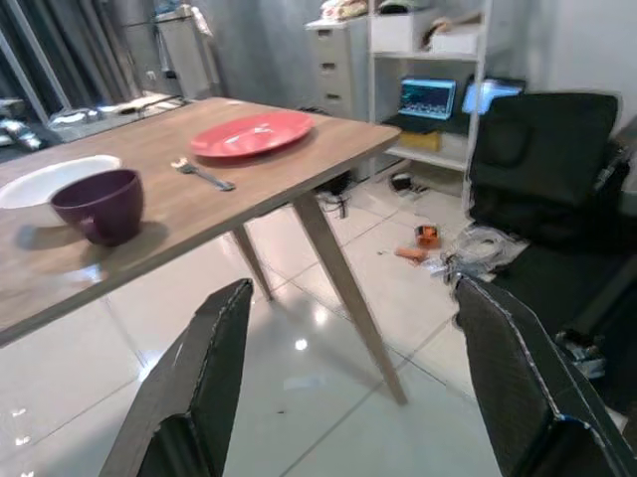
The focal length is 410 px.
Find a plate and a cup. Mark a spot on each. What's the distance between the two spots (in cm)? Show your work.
Plate: at (251, 133), depth ≈ 75.2 cm
Cup: at (98, 204), depth ≈ 43.2 cm
Difference in the image plane ≈ 18.9 cm
Depth difference = 75.2 - 43.2 = 32.0 cm
Straight-line distance = √(difference in the image plane² + depth difference²) = √(18.9² + 32.0²) = 37.2 cm
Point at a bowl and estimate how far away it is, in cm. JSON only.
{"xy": [39, 180], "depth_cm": 60.4}
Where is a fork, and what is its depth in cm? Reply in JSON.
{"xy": [204, 176], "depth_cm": 60.6}
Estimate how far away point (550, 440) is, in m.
0.07
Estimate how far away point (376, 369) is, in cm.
105.1
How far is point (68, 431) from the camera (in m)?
1.03
